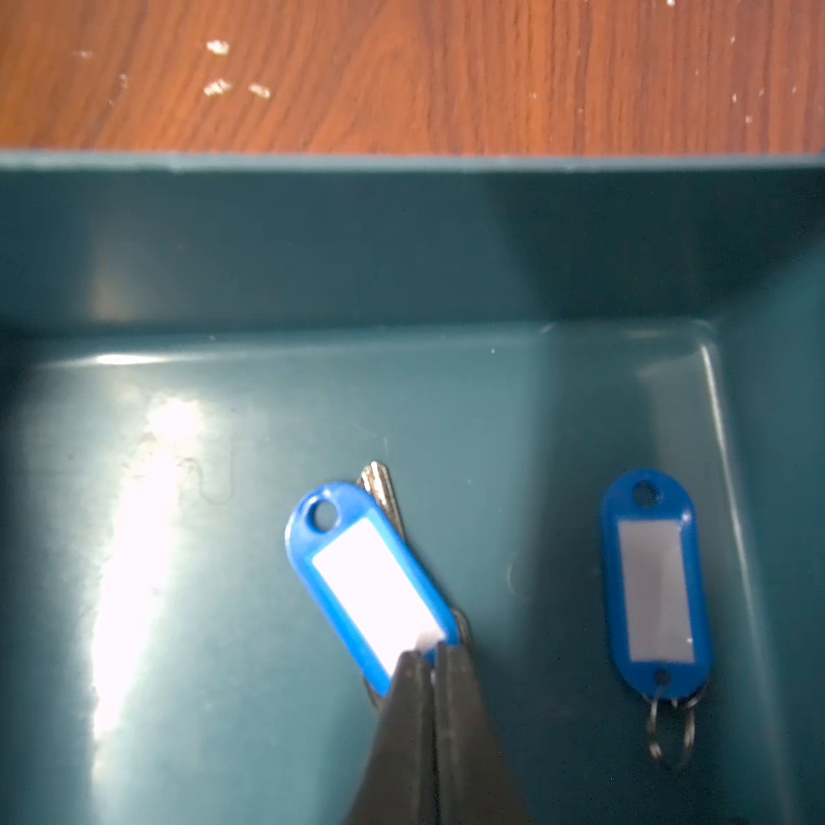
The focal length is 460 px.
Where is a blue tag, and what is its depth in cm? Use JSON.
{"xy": [650, 520], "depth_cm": 11.0}
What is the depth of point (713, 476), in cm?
12.1
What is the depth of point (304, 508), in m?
0.101
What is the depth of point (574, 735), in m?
0.106
